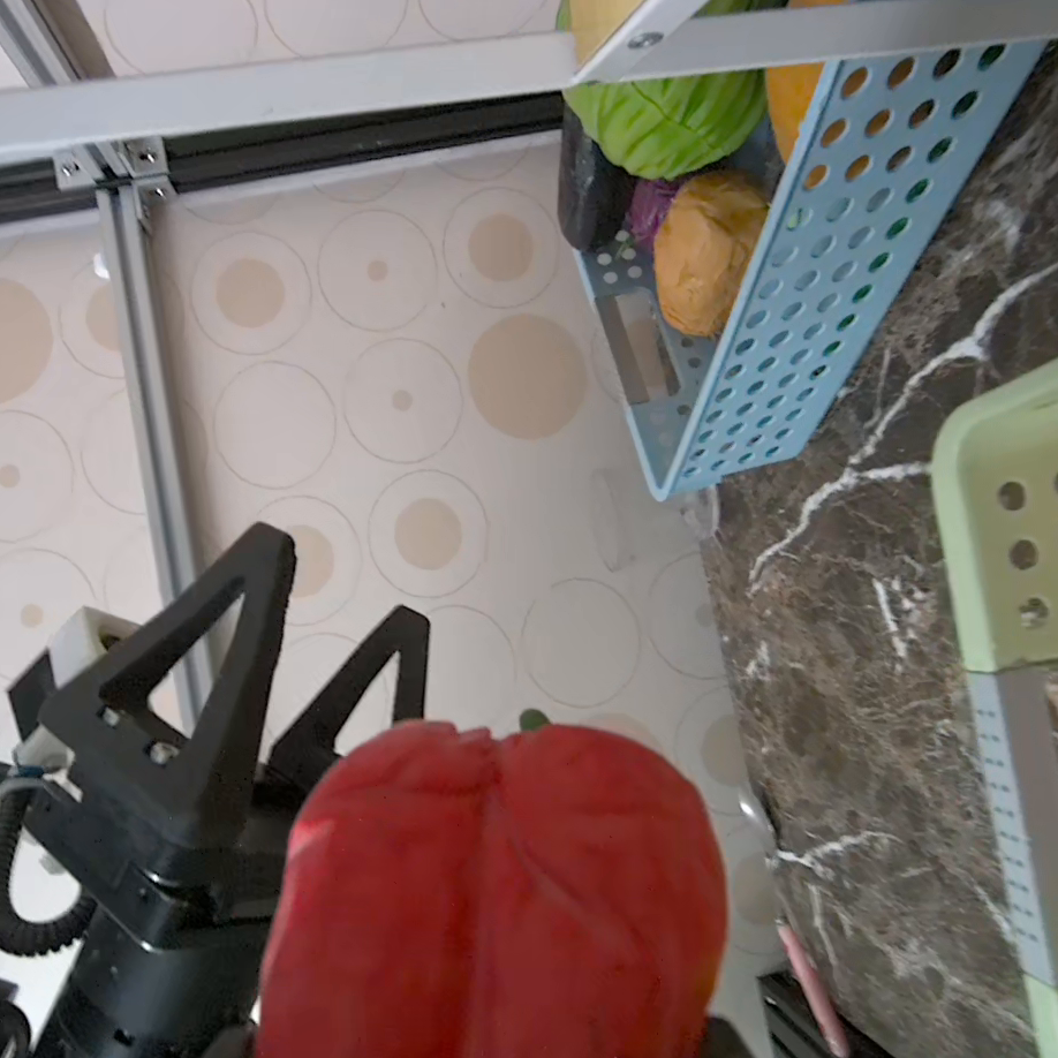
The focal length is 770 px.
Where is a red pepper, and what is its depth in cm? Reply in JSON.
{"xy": [504, 912], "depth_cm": 8.1}
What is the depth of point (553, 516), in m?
0.669
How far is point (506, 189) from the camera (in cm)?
69.4
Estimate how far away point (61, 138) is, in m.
0.187
